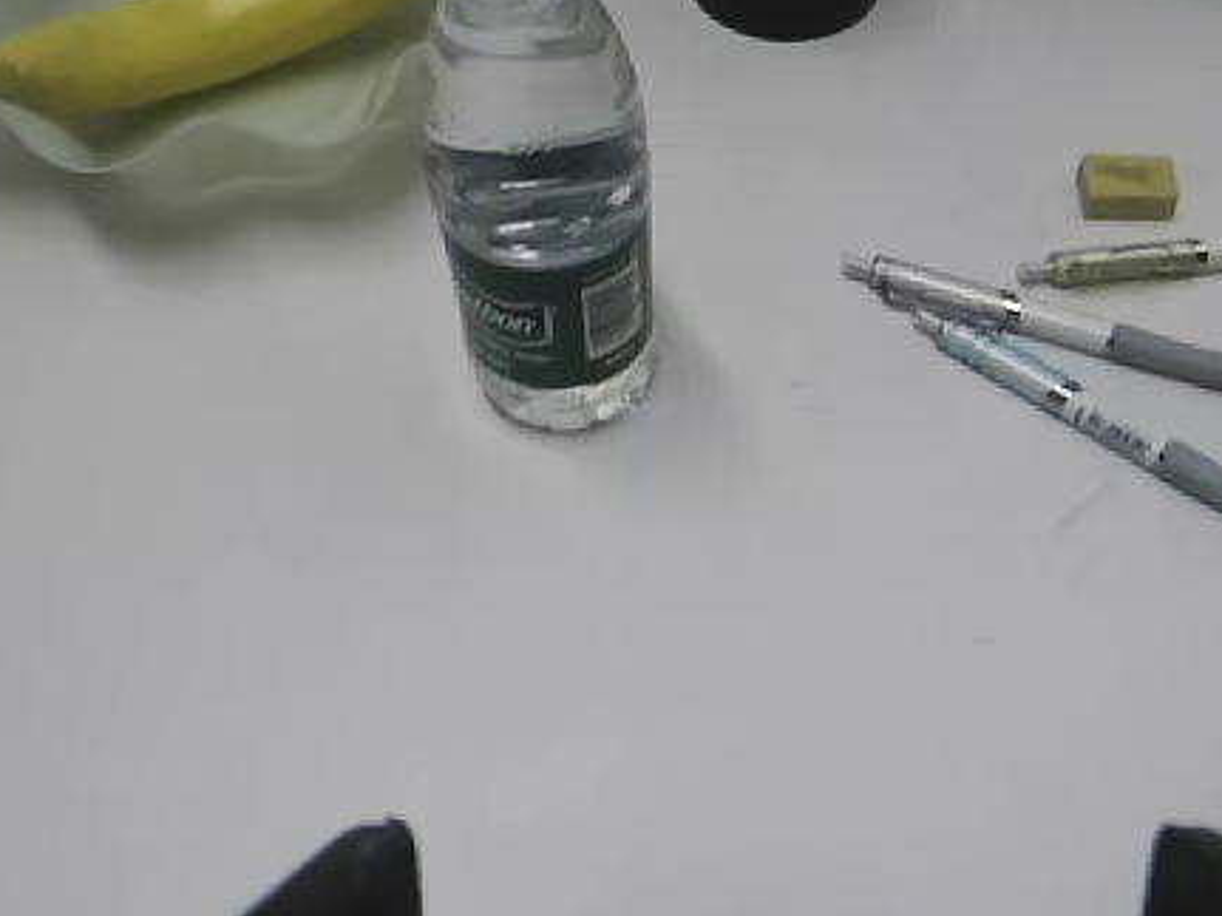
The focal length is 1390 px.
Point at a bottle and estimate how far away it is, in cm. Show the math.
Pixel: (534, 154)
Edge pixels: (430, 178), (648, 171)
Apparent size = √((648 − 430)² + (178 − 171)²) = 218 px
True size ≈ 5.6 cm
Depth = focal length × true size / apparent size = 1390 × 5.6 / 218 = 35.7 cm
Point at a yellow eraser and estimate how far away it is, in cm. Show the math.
Pixel: (1121, 188)
Edge pixels: (1078, 185), (1177, 190)
Apparent size = √((1177 − 1078)² + (190 − 185)²) = 99 px
True size ≈ 3.5 cm
Depth = focal length × true size / apparent size = 1390 × 3.5 / 99 = 49.1 cm
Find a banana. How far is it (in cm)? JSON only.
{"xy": [194, 35], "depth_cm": 47.9}
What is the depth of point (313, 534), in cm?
42.0
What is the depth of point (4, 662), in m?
0.395
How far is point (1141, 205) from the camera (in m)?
0.496
